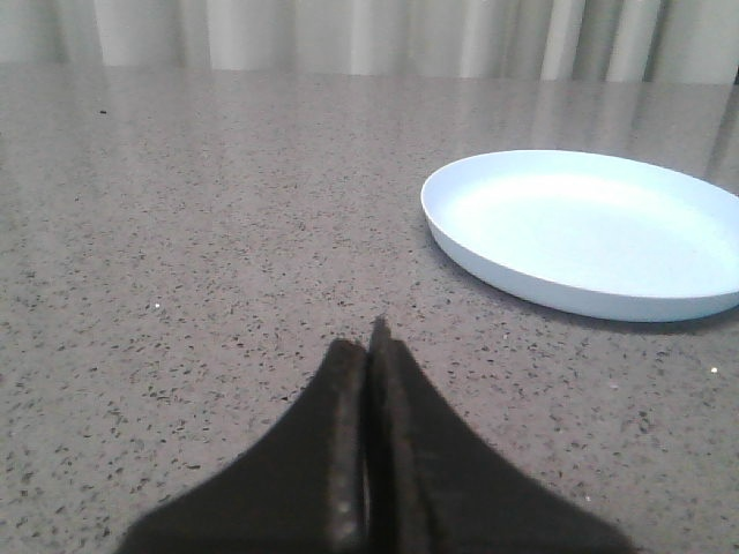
Q1. When you look at this photo, can you tell me which of the two, the point at 562,39 or the point at 262,503, is positioned farther away from the camera that took it? Use a full sentence.
A1. In this photo, of the point at 562,39 and the point at 262,503, the more distant one is the point at 562,39.

Q2. When you look at this photo, can you tell me which of the two, the point at 452,169 or the point at 431,329, is positioned farther away from the camera that took it? Use a full sentence.
A2. In this photo, of the point at 452,169 and the point at 431,329, the more distant one is the point at 452,169.

Q3. When you look at this photo, can you tell me which of the two, the point at 706,436 or the point at 295,495, is positioned farther away from the camera that took it? Use a full sentence.
A3. In this photo, of the point at 706,436 and the point at 295,495, the more distant one is the point at 706,436.

Q4. Estimate depth: the point at 296,282. Round it. Use a full sentence.
A4. In camera coordinates, the point at 296,282 has a depth of 27 centimeters.

Q5. Work out how far the point at 706,436 is from the point at 431,329. Round it. Use a full sentence.
A5. Taking depth into account, the point at 706,436 and the point at 431,329 are 10 centimeters apart.

